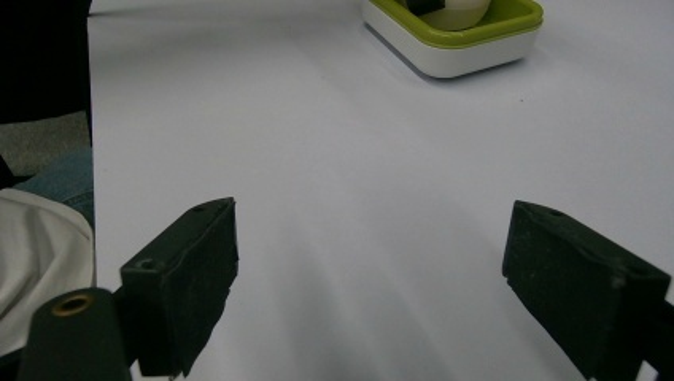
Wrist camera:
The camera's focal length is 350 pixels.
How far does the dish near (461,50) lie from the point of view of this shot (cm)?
22.3 centimeters from the camera.
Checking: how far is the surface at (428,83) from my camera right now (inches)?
Around 9.6 inches.
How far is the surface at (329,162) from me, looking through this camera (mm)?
Depth: 199 millimeters.
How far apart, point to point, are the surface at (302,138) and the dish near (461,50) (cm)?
They're about 11.8 centimeters apart.
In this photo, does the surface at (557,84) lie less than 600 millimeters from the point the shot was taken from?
Yes.
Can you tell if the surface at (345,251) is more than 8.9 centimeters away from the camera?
Yes.
